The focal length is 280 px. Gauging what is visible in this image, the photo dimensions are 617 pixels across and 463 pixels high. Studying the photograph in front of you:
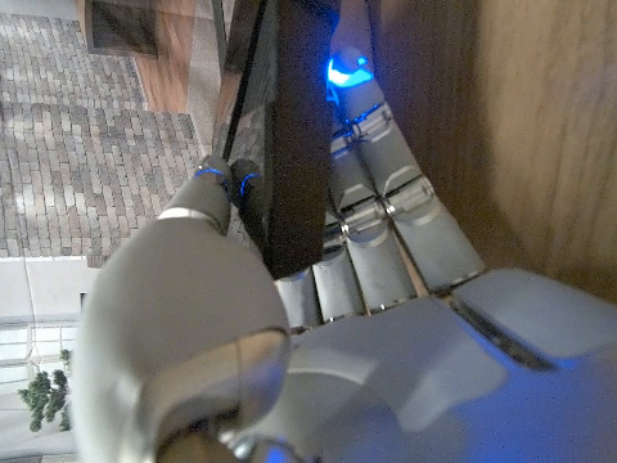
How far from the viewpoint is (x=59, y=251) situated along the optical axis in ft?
1.747

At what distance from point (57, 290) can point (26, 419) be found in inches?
11.89

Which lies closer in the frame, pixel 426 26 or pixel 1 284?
pixel 426 26

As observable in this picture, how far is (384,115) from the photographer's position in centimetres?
11.3

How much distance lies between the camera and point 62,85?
0.492 meters

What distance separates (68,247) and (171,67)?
0.405m

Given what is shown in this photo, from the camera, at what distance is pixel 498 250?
12.6 centimetres

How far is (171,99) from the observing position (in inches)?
21.82

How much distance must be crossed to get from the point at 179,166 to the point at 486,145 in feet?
1.909

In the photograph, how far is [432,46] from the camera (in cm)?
15.5

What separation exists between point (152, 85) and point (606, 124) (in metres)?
0.637

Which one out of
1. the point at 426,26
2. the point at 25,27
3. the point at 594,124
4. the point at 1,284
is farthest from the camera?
the point at 1,284

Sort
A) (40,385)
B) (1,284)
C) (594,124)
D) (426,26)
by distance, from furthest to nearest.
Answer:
(40,385), (1,284), (426,26), (594,124)

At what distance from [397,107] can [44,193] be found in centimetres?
66.7

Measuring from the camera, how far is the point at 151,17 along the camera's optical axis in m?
0.525

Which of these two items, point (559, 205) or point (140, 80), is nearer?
point (559, 205)

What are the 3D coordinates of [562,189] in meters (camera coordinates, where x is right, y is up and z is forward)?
(0.081, 0.012, 0.106)

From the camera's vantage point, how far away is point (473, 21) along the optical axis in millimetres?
134

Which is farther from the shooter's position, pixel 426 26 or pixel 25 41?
pixel 25 41

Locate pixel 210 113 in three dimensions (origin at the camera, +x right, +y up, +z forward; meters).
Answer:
(-0.209, 0.226, 0.584)

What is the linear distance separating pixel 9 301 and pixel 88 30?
52.9cm

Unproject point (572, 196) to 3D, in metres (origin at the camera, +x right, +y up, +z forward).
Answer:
(0.082, 0.010, 0.104)

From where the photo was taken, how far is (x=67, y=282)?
1.794ft
